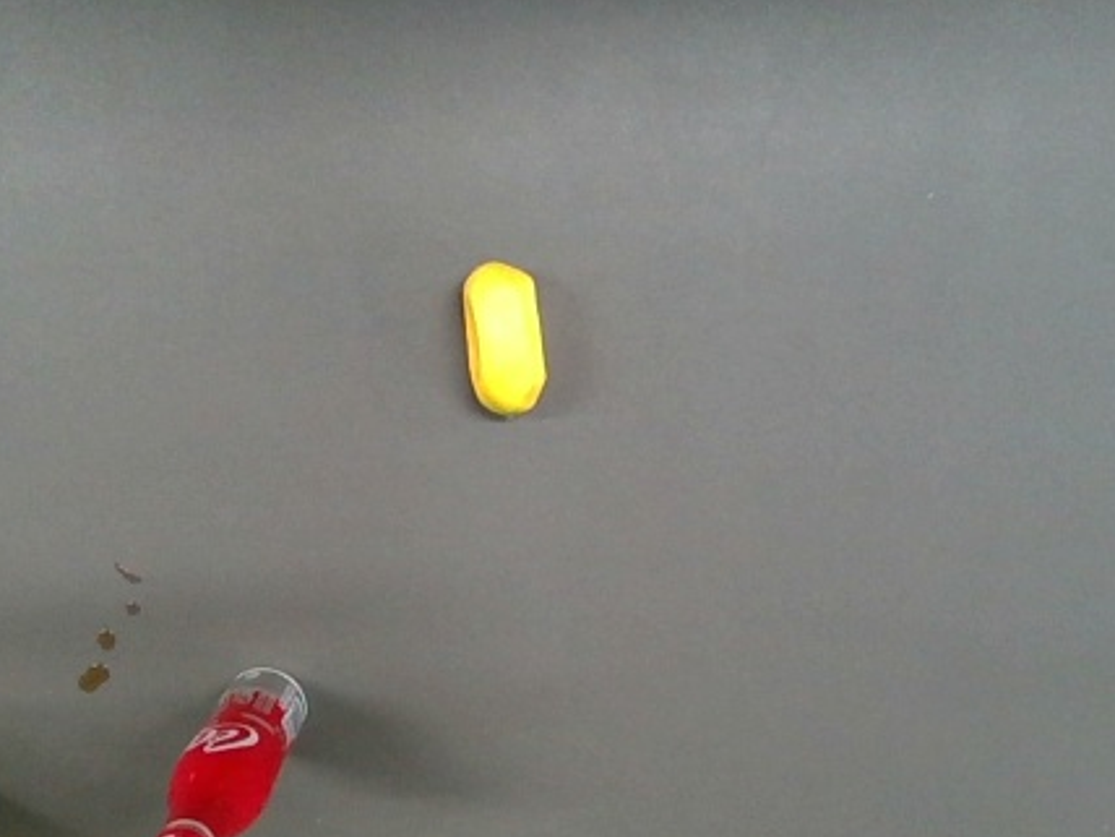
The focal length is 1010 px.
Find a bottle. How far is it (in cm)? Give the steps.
Location: (227, 767)
Edge pixels: (181, 761), (265, 803)
Span in the image = sqrt((265 - 181)^2 + (803 - 761)^2) = 94 px
Actual span ≈ 4.9 cm
Distance from the camera = focal length * actual span / span in the image = 1010 * 4.9 / 94 = 52.6 cm
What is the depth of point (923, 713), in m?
0.642
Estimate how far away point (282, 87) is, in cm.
55.2
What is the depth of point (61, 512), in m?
0.609
